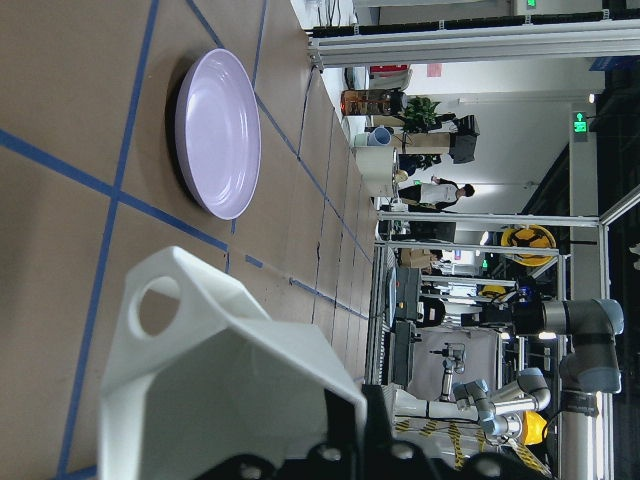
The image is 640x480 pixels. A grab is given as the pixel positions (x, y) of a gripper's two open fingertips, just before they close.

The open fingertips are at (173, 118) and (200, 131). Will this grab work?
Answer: Yes

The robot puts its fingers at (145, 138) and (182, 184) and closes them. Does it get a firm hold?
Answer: No

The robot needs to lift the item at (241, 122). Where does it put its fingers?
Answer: [[171, 69], [203, 119]]

